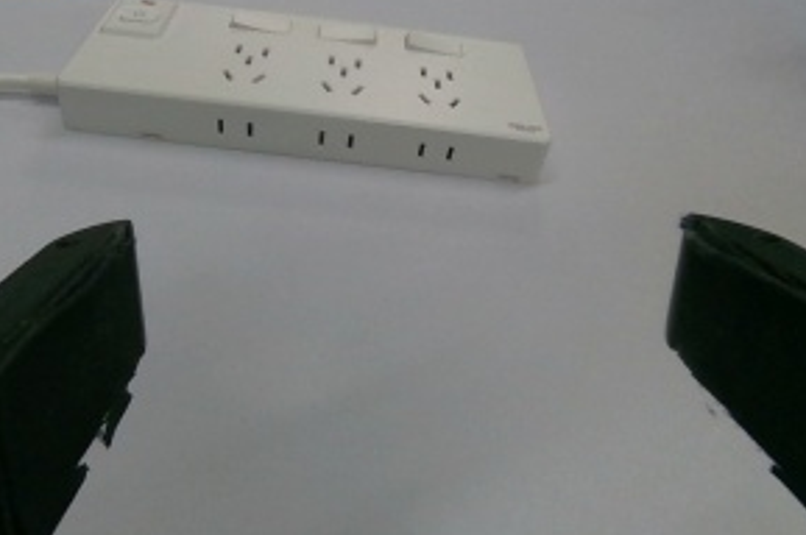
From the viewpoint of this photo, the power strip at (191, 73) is 0.27 m away.
